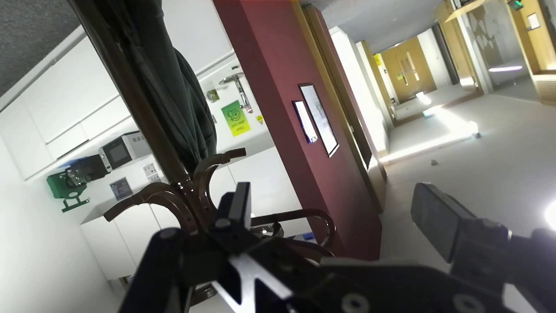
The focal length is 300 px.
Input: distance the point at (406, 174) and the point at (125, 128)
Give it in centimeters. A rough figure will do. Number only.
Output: 382
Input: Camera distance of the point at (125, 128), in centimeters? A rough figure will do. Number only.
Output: 260
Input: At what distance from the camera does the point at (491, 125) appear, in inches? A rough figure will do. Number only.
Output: 196
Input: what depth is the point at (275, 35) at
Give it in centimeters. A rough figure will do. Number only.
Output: 219
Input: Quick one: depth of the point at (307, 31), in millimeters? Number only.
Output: 3243
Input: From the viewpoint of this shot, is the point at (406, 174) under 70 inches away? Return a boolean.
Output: false
